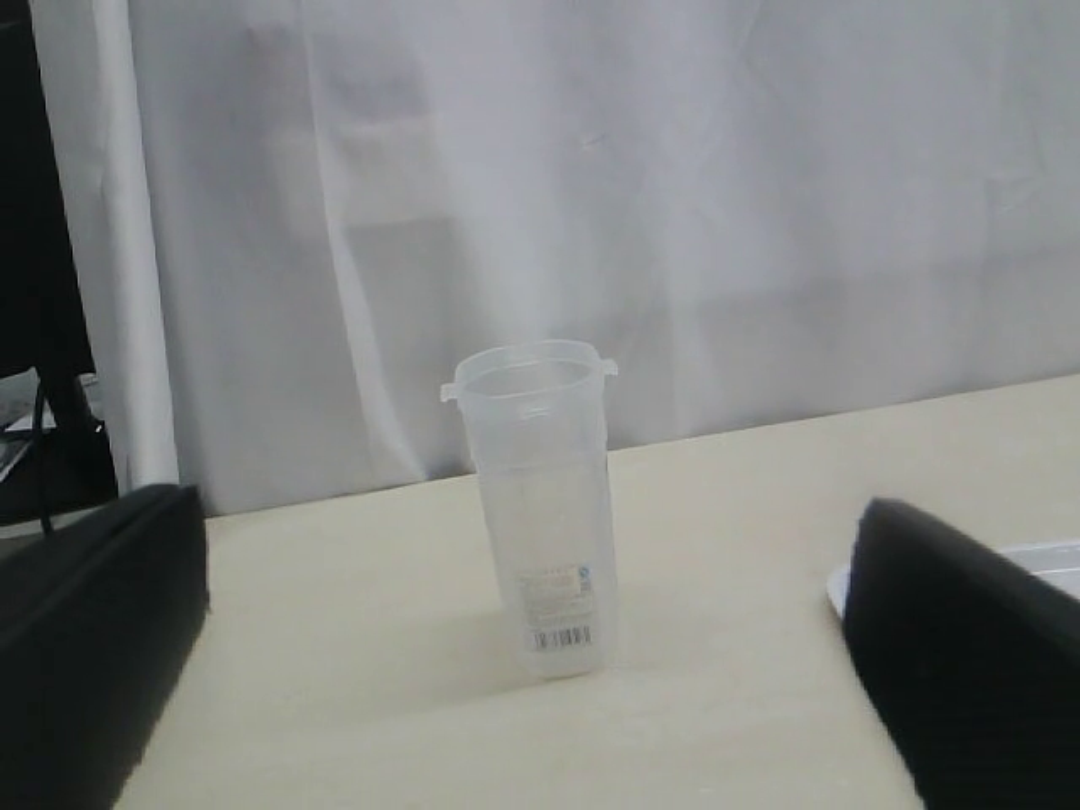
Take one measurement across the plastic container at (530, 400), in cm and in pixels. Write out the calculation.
Real size ~ 17.7 cm
Opposite edges: (529, 345), (529, 670)
Apparent size = 670 - 345 = 325 px
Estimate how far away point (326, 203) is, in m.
0.61
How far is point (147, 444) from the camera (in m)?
0.63
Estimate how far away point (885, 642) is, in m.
0.09
